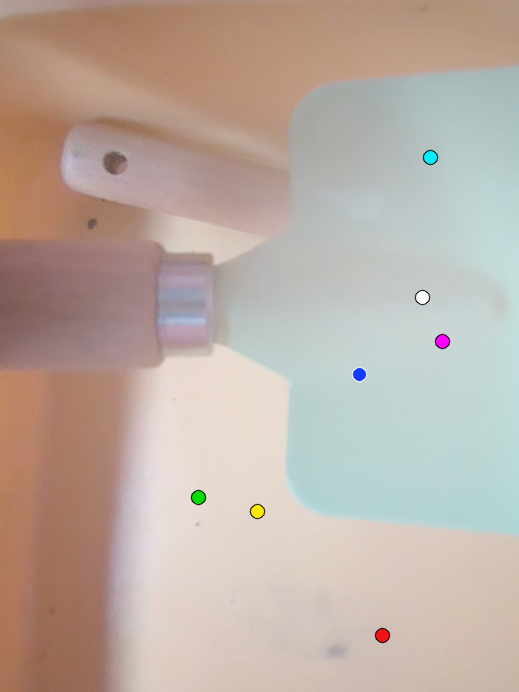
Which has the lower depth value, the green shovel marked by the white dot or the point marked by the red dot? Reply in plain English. The green shovel marked by the white dot sits closer.
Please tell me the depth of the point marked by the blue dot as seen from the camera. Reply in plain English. That's 8.0 centimetres.
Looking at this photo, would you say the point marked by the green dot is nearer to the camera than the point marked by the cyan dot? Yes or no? No.
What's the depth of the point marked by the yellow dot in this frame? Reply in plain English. Looks like 16.6 centimetres.
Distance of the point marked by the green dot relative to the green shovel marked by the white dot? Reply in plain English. I'd say 11.9 centimetres.
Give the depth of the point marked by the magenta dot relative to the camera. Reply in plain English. Looks like 7.7 centimetres.
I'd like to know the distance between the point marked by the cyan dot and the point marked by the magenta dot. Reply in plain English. About 3.1 centimetres, straight-line.
